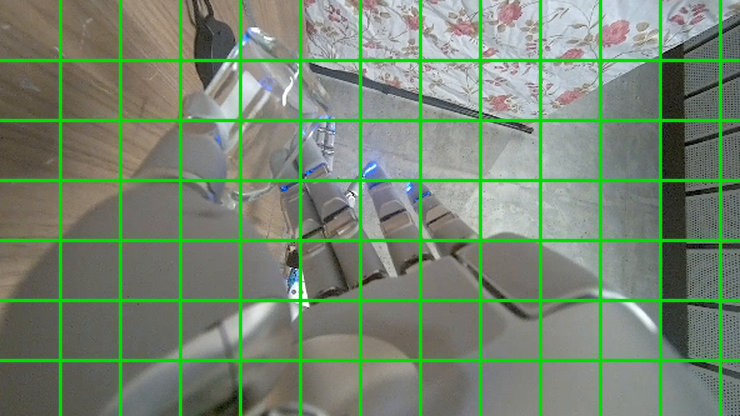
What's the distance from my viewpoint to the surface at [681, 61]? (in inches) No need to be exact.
50 inches.

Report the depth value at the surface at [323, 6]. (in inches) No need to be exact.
27 inches.

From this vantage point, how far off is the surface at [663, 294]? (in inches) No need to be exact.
46 inches.

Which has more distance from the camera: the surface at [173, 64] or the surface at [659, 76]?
The surface at [659, 76].

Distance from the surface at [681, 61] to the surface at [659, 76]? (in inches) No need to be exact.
3 inches.

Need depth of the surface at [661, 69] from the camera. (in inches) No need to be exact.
52 inches.

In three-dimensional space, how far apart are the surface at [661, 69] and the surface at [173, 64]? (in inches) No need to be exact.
76 inches.

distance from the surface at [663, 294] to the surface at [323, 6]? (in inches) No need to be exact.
63 inches.

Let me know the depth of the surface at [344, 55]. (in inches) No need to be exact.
34 inches.

